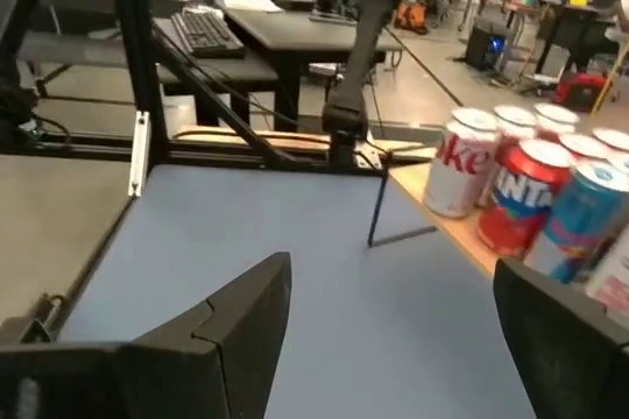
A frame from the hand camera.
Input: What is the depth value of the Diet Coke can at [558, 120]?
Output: 458 mm
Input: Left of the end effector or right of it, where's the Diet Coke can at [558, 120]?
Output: right
